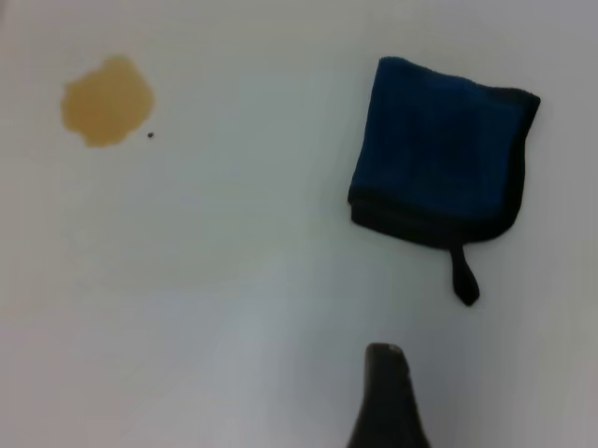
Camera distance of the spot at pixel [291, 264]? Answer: 0.376 meters
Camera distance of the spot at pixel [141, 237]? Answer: 0.382 meters
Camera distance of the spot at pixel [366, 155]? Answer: 0.380 meters
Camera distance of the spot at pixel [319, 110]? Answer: 0.407 meters
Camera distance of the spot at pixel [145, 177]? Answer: 0.393 meters
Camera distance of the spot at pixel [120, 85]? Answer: 0.412 meters
